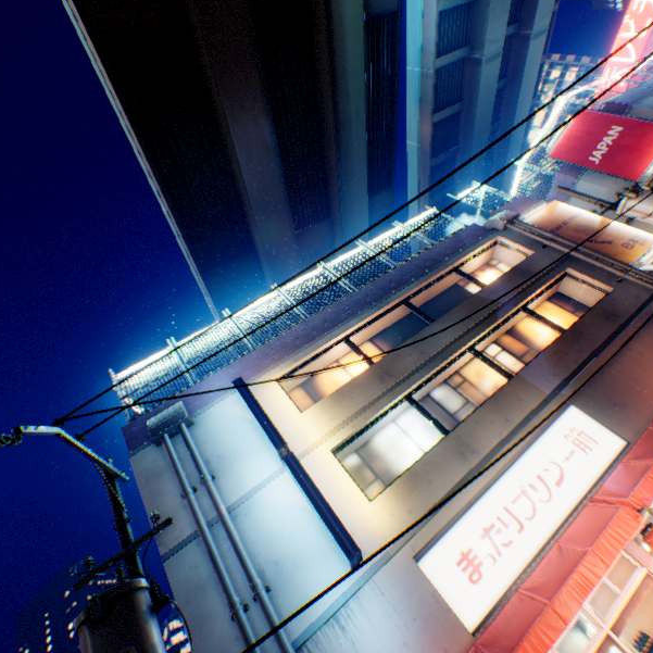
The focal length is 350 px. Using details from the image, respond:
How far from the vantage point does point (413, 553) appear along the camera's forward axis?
7.45m

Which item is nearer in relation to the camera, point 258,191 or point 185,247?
point 258,191

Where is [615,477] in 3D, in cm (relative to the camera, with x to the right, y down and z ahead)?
(653, 340, 775)

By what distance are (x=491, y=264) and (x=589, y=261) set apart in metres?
3.50

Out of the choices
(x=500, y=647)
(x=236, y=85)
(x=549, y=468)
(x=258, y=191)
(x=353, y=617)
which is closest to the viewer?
(x=500, y=647)

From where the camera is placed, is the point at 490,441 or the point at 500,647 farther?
the point at 490,441

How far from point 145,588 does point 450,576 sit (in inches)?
232

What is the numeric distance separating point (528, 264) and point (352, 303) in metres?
7.07

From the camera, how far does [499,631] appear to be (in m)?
6.24

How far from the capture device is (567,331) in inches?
431

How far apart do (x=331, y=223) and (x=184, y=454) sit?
72.1 feet

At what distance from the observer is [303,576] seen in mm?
7407

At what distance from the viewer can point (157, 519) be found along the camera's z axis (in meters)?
6.04

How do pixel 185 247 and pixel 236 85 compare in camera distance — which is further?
pixel 185 247

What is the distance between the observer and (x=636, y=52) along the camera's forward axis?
48361 millimetres

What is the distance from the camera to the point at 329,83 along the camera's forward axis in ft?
65.7

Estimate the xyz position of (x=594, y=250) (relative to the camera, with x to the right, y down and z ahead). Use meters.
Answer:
(10.37, -2.95, 13.18)

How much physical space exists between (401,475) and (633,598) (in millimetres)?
4832

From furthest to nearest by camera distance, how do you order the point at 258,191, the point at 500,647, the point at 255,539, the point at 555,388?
the point at 258,191
the point at 555,388
the point at 255,539
the point at 500,647

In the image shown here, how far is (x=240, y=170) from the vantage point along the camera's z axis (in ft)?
65.0

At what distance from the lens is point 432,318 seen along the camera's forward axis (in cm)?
1217

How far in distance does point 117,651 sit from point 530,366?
35.4 ft

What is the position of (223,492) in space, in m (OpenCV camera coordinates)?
(-2.56, 4.12, 8.75)
